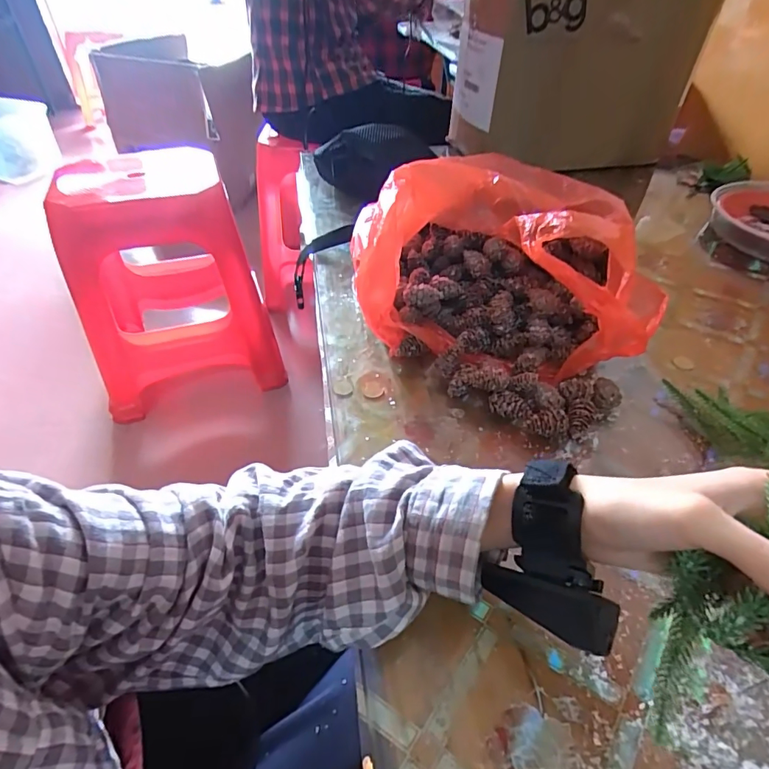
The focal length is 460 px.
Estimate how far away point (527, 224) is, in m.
0.416
